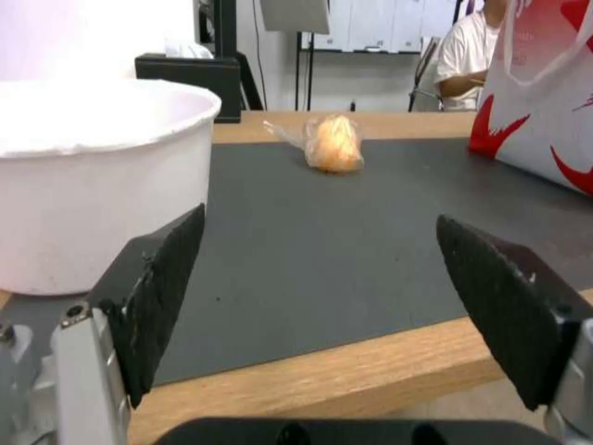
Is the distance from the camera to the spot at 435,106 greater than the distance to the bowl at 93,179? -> yes
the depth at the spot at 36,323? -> 20.5 centimetres
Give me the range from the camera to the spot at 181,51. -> 63.9 centimetres
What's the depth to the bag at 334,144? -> 43.4 centimetres
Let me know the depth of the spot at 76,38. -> 63.8 centimetres
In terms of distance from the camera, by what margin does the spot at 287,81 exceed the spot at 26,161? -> 273.5 centimetres
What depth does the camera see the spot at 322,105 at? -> 306.5 centimetres
